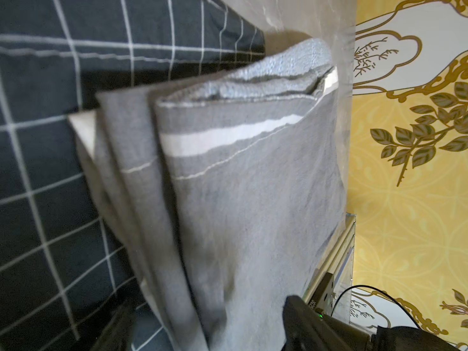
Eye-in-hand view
Input: How far vertically does the grey cloth at <213, 164> sit from the gripper's forward line, in the gripper's own frame?
Output: 58 millimetres up.
Input: Guess how far the grey cloth at <213, 164> is from the lens.
Output: Roughly 81 millimetres.
Input: What left-right shift would put the TCP in line with the grey cloth at <213, 164>?
Output: 3 millimetres right.
